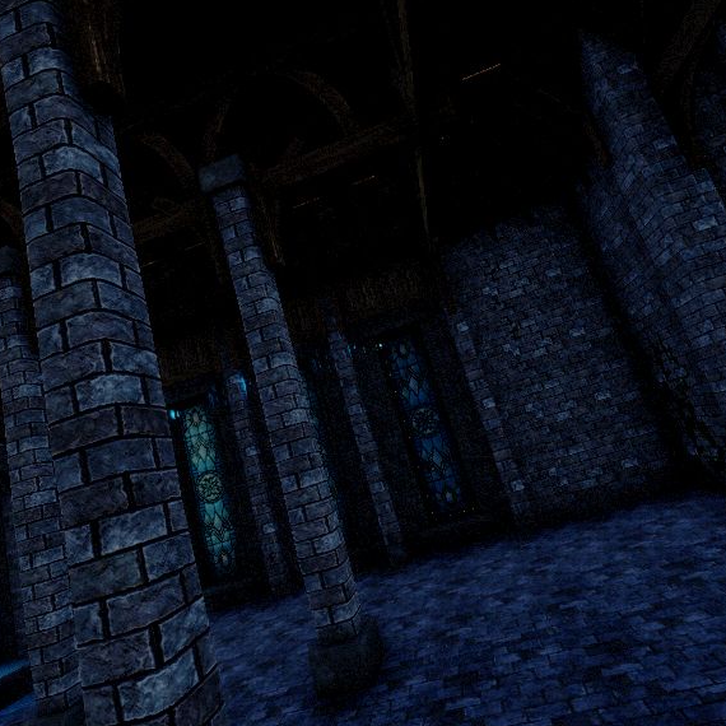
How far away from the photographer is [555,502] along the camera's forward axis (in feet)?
28.8

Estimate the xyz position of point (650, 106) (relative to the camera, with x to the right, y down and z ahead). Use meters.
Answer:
(4.68, -4.16, 6.64)

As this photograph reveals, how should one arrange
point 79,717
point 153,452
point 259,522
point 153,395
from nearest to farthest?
point 153,452 < point 153,395 < point 79,717 < point 259,522

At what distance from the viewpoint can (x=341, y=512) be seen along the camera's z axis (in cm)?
1015

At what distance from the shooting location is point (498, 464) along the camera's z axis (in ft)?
29.9

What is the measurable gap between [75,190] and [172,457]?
1856 mm

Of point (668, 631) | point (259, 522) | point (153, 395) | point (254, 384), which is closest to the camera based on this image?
point (153, 395)

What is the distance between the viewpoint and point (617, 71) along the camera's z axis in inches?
270

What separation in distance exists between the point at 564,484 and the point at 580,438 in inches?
42.6

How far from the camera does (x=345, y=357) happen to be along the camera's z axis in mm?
10336

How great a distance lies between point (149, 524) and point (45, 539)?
4.98 m

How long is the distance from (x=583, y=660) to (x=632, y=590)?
1.58 metres

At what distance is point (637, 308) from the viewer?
837cm

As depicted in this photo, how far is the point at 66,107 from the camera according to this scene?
2955 mm

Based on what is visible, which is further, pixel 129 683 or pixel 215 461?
pixel 215 461

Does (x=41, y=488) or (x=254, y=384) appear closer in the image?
(x=41, y=488)

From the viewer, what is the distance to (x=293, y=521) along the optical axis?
5.10m

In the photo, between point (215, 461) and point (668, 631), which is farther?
point (215, 461)

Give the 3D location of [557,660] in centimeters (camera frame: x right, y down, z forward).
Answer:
(197, 303, 394)

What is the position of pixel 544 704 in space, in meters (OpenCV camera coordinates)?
(1.59, 3.00, 3.39)

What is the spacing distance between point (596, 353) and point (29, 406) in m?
10.8

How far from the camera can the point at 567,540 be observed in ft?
24.2

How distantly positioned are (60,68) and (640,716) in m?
6.40
